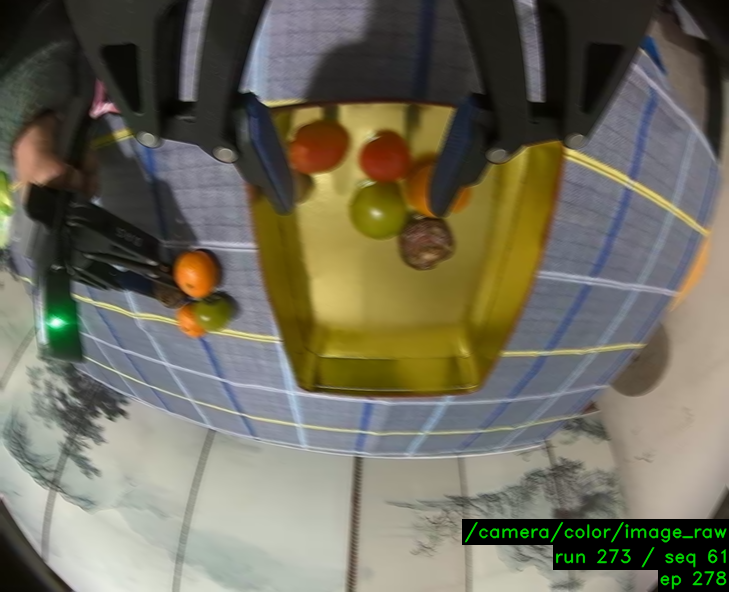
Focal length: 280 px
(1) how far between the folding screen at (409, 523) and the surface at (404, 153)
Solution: 99.9 cm.
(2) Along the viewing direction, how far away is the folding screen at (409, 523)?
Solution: 65.3 cm.
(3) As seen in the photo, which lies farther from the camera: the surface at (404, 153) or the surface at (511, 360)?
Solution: The surface at (511, 360).
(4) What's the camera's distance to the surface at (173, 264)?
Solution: 22.6 cm.
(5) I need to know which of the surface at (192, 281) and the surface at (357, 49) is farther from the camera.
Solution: The surface at (192, 281).
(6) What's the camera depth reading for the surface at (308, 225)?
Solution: 20.1 cm.
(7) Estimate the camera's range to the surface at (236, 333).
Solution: 27.8 cm.
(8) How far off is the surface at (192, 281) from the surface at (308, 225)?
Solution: 10.8 cm.
